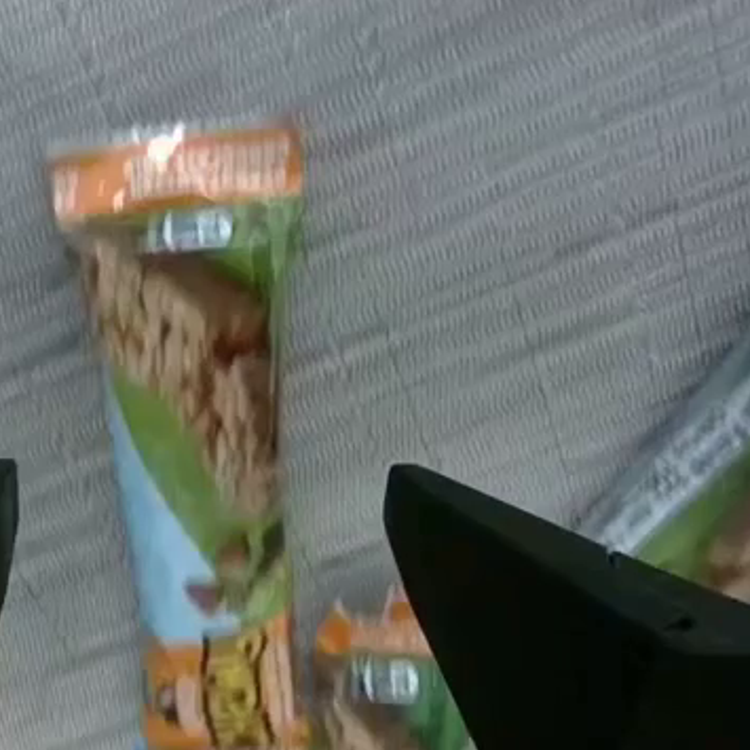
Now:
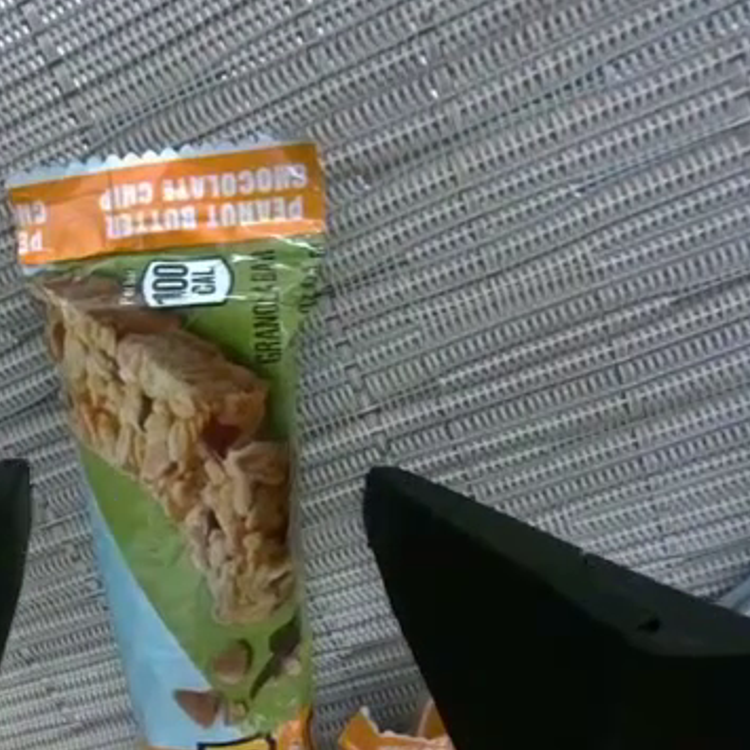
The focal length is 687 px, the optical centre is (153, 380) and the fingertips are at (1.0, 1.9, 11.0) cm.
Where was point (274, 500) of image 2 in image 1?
[268, 410]
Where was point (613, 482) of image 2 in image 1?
[520, 405]
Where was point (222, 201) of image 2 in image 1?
[223, 170]
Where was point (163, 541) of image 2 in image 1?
[176, 446]
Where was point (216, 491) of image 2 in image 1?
[223, 400]
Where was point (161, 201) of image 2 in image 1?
[174, 169]
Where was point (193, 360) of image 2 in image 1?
[204, 291]
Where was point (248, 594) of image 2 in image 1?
[247, 491]
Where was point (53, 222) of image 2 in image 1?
[84, 186]
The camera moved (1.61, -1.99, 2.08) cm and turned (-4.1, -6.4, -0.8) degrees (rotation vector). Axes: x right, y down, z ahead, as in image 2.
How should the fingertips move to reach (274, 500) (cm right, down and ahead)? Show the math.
Match in image 1: (268, 410)
Lens distortion: small
Without the rotation = (268, 410) rotated by (4.1, 6.4, 0.8) degrees = (349, 363)
Disparity in y = 363 - 500 = -137 px
Pixels from centre = 363 - 380 = -17 px
Depth = (focal length * move down - pixels from centre * move ahead) / disparity = (687 * (-1.99) - (-17) * 2.08) / (-137) = (-1367.13 - (-35.36)) / (-137) = -1331.77 / (-137) = 9.7 cm
Right of the camera = (x - centre x) * depth / focal length = (274 - 153) * 9.7 / 687 = 1.7 cm
Down from the camera = (y - centre y) * depth / focal length = (500 - 380) * 9.7 / 687 = 1.7 cm
From the fingertips = (right, down, depth) - fingertips = (1.7, 1.7, 9.7) - (1.0, 1.9, 11.0) = (0.7, -0.2, -1.3) cm
Between the fingers? yes
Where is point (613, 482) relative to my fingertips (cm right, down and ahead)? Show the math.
Match in image 1: (520, 405)
Lens distortion: small
Without the rotation = (520, 405) rotated by (4.1, 6.4, 0.8) degrees = (625, 362)
Disparity in y = 362 - 482 = -120 px
Pixels from centre = 362 - 380 = -18 px
Depth = (focal length * move down - pixels from centre * move ahead) / disparity = (687 * (-1.99) - (-18) * 2.08) / (-120) = (-1367.13 - (-37.44)) / (-120) = -1329.69 / (-120) = 11.1 cm
Right of the camera = (x - centre x) * depth / focal length = (613 - 153) * 11.1 / 687 = 7.4 cm
Down from the camera = (y - centre y) * depth / focal length = (482 - 380) * 11.1 / 687 = 1.6 cm
From the fingertips = (right, down, depth) - fingertips = (7.4, 1.6, 11.1) - (1.0, 1.9, 11.0) = (6.4, -0.3, 0.1) cm
Between the fingers? no
